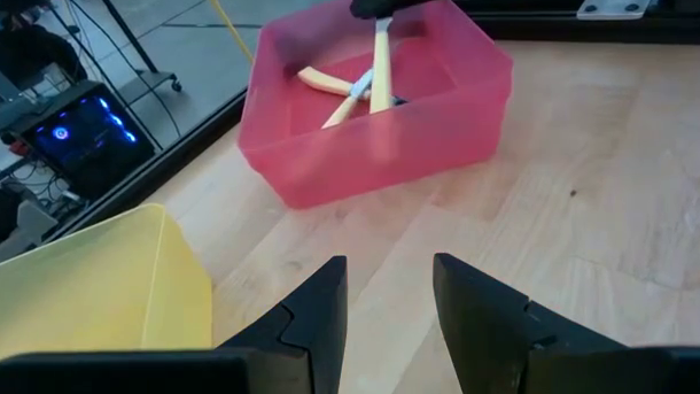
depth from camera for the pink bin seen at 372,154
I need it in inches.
Estimated at 9.9 inches.
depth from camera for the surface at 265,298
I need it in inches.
Estimated at 9.4 inches.
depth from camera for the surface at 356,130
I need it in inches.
Estimated at 9.2 inches.
